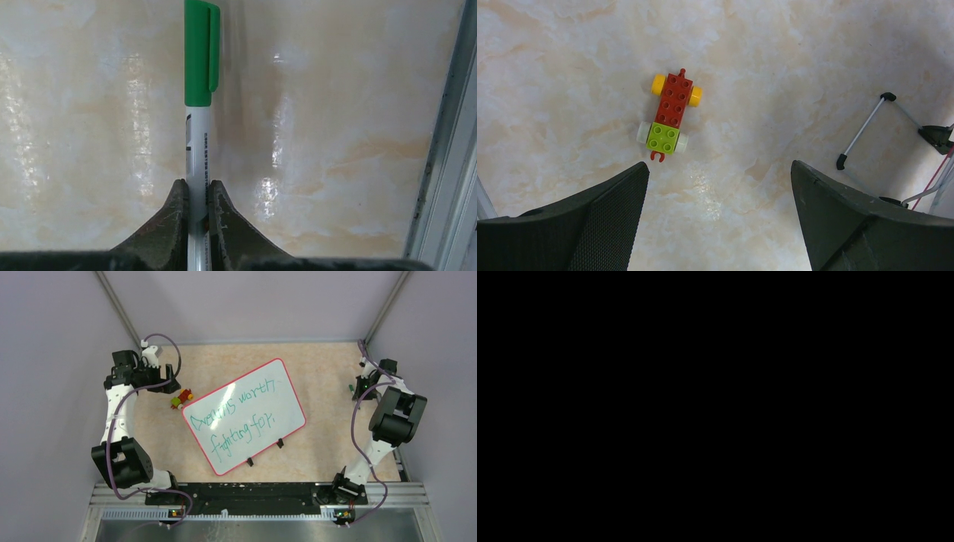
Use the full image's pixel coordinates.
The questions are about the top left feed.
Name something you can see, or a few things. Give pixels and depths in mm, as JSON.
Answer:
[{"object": "marker", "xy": [201, 55], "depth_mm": 125}, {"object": "metal rail", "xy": [475, 109], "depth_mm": 150}]

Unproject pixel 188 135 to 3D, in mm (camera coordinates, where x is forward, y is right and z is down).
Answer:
(129, -20, 0)

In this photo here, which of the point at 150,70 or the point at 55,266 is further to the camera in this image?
the point at 150,70

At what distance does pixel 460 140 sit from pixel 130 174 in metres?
0.154

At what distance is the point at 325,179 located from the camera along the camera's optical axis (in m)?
0.160

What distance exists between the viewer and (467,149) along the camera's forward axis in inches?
6.13

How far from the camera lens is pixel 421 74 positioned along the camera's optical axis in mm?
145

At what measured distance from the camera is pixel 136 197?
0.537 feet

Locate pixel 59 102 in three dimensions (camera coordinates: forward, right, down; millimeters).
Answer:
(148, -84, -15)

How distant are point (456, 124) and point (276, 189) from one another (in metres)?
0.084

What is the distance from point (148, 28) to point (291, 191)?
0.326 feet

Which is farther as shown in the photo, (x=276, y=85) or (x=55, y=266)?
(x=276, y=85)

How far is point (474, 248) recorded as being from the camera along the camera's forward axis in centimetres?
17.1

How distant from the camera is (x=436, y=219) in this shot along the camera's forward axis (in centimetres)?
16.7

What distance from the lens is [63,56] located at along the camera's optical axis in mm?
141

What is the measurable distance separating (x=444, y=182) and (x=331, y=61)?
8.0 centimetres

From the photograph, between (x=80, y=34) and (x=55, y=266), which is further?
(x=80, y=34)

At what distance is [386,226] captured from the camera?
168mm
